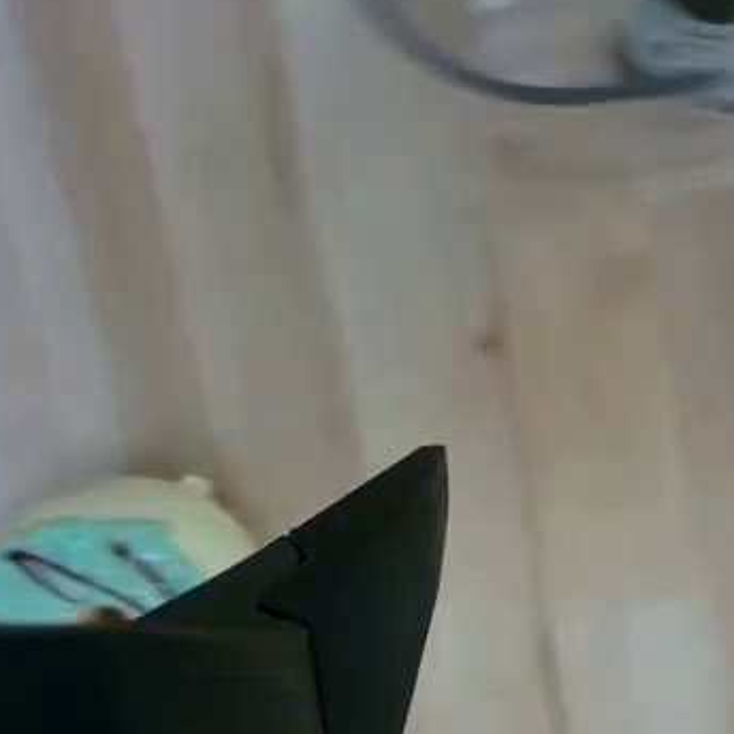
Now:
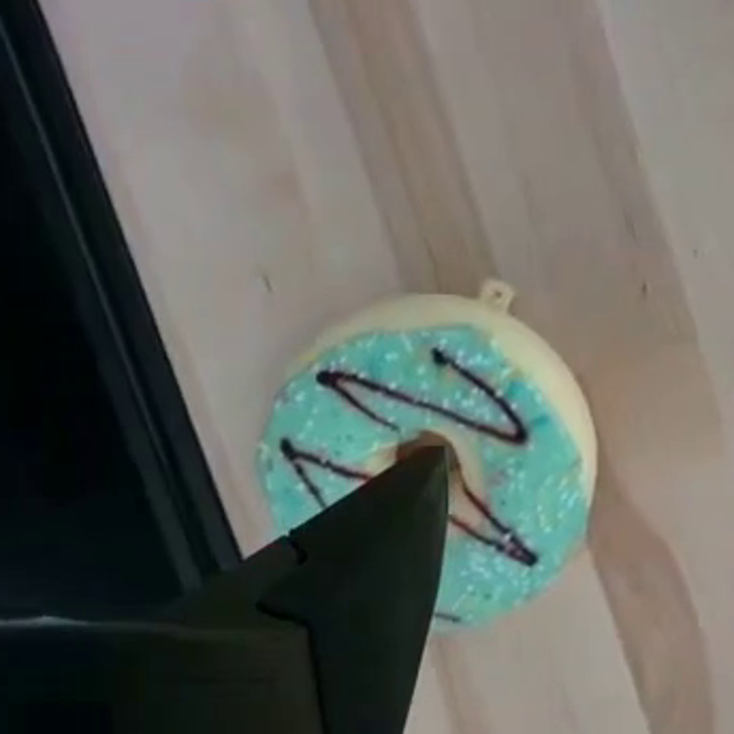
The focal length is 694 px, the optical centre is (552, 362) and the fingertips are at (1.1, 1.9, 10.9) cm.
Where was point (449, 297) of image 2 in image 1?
[154, 484]
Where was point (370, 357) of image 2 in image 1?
[60, 543]
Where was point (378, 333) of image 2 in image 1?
[74, 521]
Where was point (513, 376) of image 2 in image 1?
[183, 571]
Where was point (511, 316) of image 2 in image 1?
[205, 508]
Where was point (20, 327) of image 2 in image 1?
out of view
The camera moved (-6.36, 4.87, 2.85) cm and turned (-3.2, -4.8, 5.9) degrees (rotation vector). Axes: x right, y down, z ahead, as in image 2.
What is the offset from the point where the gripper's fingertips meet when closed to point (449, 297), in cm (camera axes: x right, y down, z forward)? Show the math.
In image 1: (154, 484)
Lens distortion: small
Without the rotation = (154, 484) rotated by (3.2, 4.8, -5.9) degrees = (243, 475)
Disparity in x = 243 - 449 = -206 px
Pixels from centre = 243 - 552 = -309 px
Depth = (focal length * move right - pixels from centre * move ahead) / disparity = (694 * (-6.36) - (-309) * 2.85) / (-206) = (-4413.84 - (-880.65)) / (-206) = -3533.19 / (-206) = 17.2 cm
Right of the camera = (x - centre x) * depth / focal length = (449 - 552) * 17.2 / 694 = -2.6 cm
Down from the camera = (y - centre y) * depth / focal length = (297 - 362) * 17.2 / 694 = -1.6 cm
From the fingertips = (right, down, depth) - fingertips = (-2.6, -1.6, 17.2) - (1.1, 1.9, 10.9) = (-3.7, -3.5, 6.3) cm
If I closed now, would that point be between the fingertips? no
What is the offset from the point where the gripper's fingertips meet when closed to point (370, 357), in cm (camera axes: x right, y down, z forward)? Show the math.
In image 1: (60, 543)
Lens distortion: small
Without the rotation = (60, 543) rotated by (3.2, 4.8, -5.9) degrees = (166, 537)
Disparity in x = 166 - 370 = -204 px
Pixels from centre = 166 - 552 = -386 px
Depth = (focal length * move right - pixels from centre * move ahead) / disparity = (694 * (-6.36) - (-386) * 2.85) / (-204) = (-4413.84 - (-1100.1)) / (-204) = -3313.74 / (-204) = 16.2 cm
Right of the camera = (x - centre x) * depth / focal length = (370 - 552) * 16.2 / 694 = -4.2 cm
Down from the camera = (y - centre y) * depth / focal length = (357 - 362) * 16.2 / 694 = -0.1 cm
From the fingertips = (right, down, depth) - fingertips = (-4.2, -0.1, 16.2) - (1.1, 1.9, 10.9) = (-5.3, -2.0, 5.3) cm
If I closed now, would that point be between the fingertips? no
